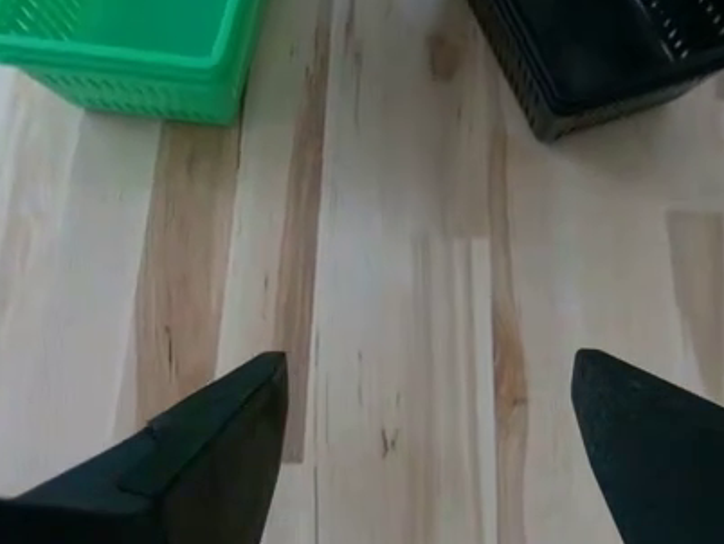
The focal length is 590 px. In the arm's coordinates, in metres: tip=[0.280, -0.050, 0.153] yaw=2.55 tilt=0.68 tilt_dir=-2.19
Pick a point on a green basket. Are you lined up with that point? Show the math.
Green basket: at (123, 22)
Where the gripper would land if it went straight down: (401, 439)
Gap right in the picture ≈ -0.157 m
Gap up in the picture ≈ 0.232 m
Picture right, in the arm's axes = (cos(yaw), sin(yaw)) = (cos(2.55), sin(2.55)) = (-0.830, 0.558)
Picture up, in the arm's axes = (-sin(yaw), cos(yaw)) = (-0.558, -0.830)
Move = gap right · picture right + gap up · picture up = -0.157 · (-0.830, 0.558) + 0.232 · (-0.558, -0.830) = (0.001, -0.280) m
Target = tip + move = (0.280, -0.050) + (0.001, -0.280) = (0.281, -0.330) m
Length of the move = √(0.001² + (-0.280)²) = 0.280 m
Lined up (within 0.02 m)? 0.280 ≥ 0.02, so no
